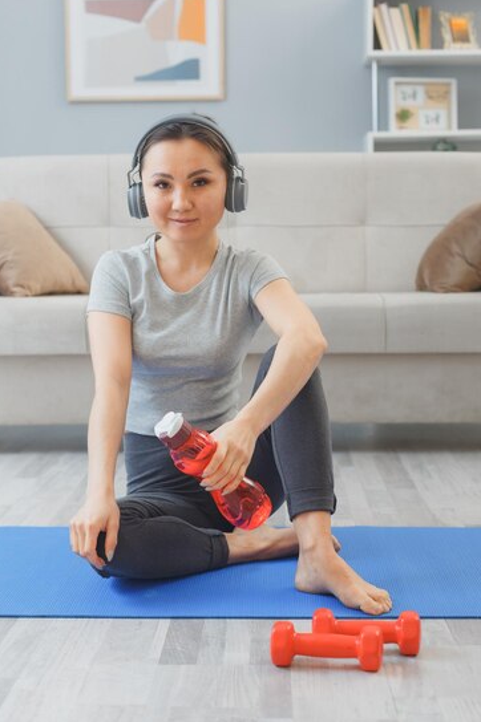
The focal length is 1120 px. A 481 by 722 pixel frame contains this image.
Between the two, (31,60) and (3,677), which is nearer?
(3,677)

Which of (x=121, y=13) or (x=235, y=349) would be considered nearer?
(x=235, y=349)

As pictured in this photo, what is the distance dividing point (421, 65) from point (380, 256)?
1921mm

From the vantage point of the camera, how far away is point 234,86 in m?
5.30

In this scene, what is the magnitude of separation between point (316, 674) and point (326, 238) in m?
2.40

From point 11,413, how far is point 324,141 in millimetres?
2659

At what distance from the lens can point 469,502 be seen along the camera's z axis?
2.47 m

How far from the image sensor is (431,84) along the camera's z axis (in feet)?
17.0

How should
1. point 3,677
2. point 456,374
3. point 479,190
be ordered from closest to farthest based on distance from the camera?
1. point 3,677
2. point 456,374
3. point 479,190

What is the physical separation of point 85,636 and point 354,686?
1.31 ft

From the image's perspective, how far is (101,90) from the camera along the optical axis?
5.30 metres

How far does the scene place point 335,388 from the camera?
314cm

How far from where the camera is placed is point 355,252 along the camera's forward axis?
3673 millimetres

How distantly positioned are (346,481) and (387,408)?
0.47 metres

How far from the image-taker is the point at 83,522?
5.21ft

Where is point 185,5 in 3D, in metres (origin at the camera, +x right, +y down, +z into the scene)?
(-0.26, -1.67, 5.26)

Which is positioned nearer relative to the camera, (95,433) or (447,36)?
(95,433)

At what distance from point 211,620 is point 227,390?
0.45 m

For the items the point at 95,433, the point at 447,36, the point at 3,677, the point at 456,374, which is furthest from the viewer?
the point at 447,36

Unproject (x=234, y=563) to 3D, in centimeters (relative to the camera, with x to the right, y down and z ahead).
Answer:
(-1, 34, 188)

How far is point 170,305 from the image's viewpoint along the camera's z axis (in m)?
1.89

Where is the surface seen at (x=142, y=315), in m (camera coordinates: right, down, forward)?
(-0.16, -0.08, 1.88)

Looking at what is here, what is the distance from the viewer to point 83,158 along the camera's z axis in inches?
147
